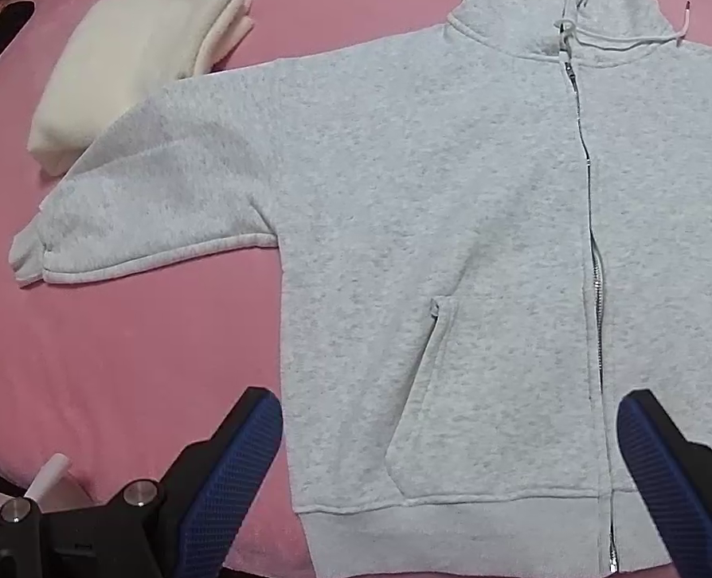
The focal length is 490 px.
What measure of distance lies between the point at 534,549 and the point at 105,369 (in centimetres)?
42.6

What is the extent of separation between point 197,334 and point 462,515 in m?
0.281

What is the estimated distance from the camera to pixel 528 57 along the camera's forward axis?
1.465 ft

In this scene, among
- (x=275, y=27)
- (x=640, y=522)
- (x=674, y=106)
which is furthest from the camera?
(x=275, y=27)

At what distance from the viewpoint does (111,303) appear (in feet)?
1.588

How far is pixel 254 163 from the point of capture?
0.487 m

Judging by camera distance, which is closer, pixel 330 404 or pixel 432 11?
pixel 330 404

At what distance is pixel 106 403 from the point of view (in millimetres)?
441

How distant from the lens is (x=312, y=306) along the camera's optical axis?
406 millimetres

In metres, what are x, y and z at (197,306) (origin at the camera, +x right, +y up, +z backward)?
(-0.154, -0.017, -0.455)

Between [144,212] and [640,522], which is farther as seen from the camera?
[144,212]

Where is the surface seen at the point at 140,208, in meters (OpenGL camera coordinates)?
(-0.245, 0.086, -0.507)

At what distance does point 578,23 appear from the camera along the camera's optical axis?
45.7cm

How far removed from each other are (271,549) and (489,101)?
45.2 cm

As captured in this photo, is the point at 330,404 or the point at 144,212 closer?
the point at 330,404

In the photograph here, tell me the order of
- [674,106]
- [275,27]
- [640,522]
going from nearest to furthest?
[640,522]
[674,106]
[275,27]

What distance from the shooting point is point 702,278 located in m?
0.337

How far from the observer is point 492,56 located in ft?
1.494

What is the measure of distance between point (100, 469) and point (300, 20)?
57.8 cm

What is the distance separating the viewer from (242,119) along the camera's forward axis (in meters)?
0.499

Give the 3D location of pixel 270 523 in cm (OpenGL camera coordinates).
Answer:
(-7.8, -19.2, -37.0)

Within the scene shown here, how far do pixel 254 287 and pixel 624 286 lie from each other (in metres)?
0.325

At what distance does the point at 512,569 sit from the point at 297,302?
270mm
